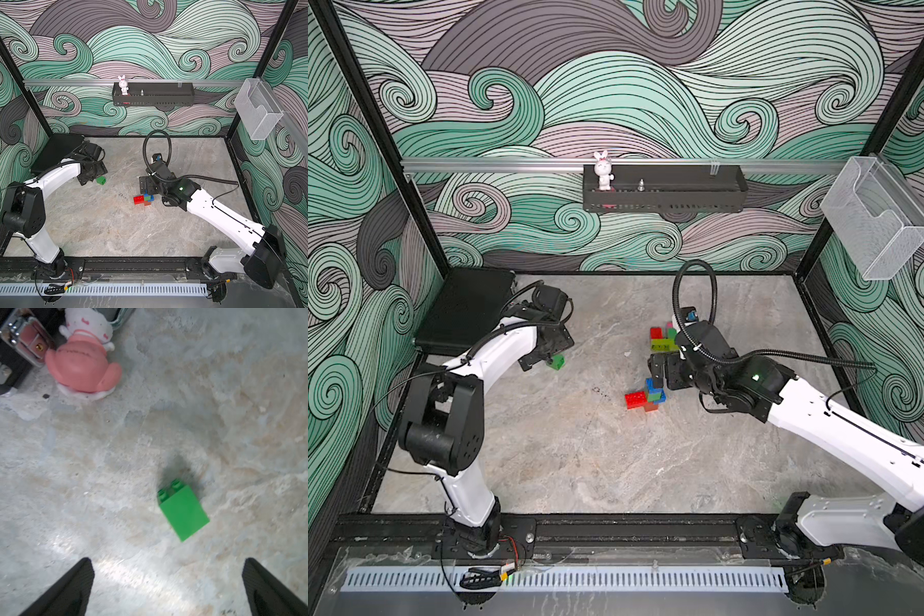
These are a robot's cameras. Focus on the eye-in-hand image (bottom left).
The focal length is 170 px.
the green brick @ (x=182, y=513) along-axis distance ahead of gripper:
2 in
